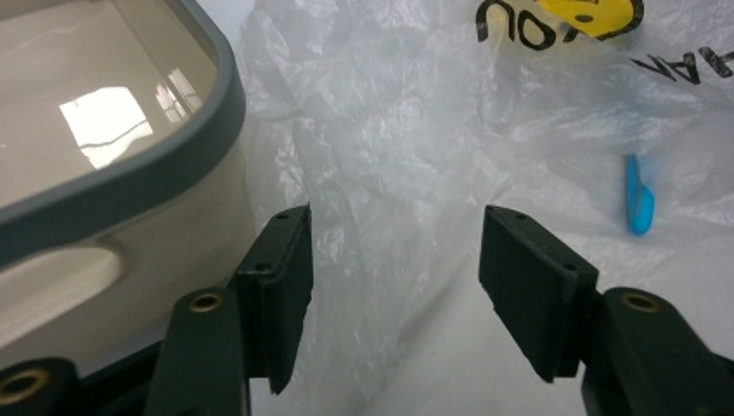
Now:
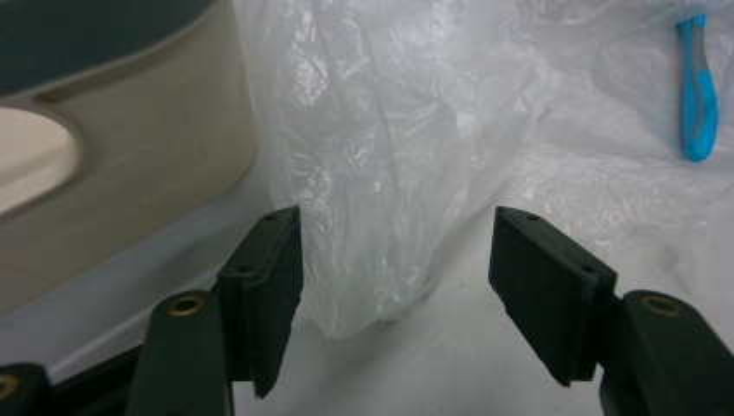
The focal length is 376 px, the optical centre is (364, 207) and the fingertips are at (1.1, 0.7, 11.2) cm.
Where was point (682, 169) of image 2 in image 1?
[624, 244]
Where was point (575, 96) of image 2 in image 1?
[533, 179]
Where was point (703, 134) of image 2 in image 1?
[642, 208]
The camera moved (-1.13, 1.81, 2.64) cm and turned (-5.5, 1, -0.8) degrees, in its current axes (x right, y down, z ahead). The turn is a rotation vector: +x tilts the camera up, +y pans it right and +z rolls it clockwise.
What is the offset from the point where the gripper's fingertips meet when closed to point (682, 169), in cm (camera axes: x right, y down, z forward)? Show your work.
Match in image 1: (624, 244)
Lens distortion: small
With the camera's turn undone = (624, 244) rotated by (5.5, -1, 0.8) degrees = (613, 211)
Parallax in x = 613 − 682 = -69 px
Pixels from centre = 613 − 364 = 249 px
Depth = (focal length × move right − pixels from centre × move ahead) / parallax = (376 × (-1.13) − 249 × 2.64) / (-69) = (-424.88 − 657.36) / (-69) = -1082.24 / (-69) = 15.7 cm
Right of the camera = (x − centre x) × depth / focal length = (682 − 364) × 15.7 / 376 = 13.3 cm
Down from the camera = (y − centre y) × depth / focal length = (169 − 207) × 15.7 / 376 = -1.6 cm
From the fingertips = (right, down, depth) − fingertips = (13.3, -1.6, 15.7) − (1.1, 0.7, 11.2) = (12.2, -2.3, 4.5) cm
Would closing now pinch that exact spot? no
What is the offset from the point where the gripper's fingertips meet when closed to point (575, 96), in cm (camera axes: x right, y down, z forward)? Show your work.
Match in image 1: (533, 179)
Lens distortion: small
With the camera's turn undone = (533, 179) rotated by (5.5, -1, 0.8) degrees = (528, 145)
Parallax in y = 145 − 96 = 49 px
Pixels from centre = 145 − 207 = -62 px
Depth = (focal length × move down − pixels from centre × move ahead) / parallax = (376 × 1.81 − (-62) × 2.64) / 49 = (680.56 − (-163.68)) / 49 = 844.24 / 49 = 17.2 cm
Right of the camera = (x − centre x) × depth / focal length = (575 − 364) × 17.2 / 376 = 9.7 cm
Down from the camera = (y − centre y) × depth / focal length = (96 − 207) × 17.2 / 376 = -5.1 cm
From the fingertips = (right, down, depth) − fingertips = (9.7, -5.1, 17.2) − (1.1, 0.7, 11.2) = (8.6, -5.8, 6.0) cm
Would closing now pinch that exact spot? no
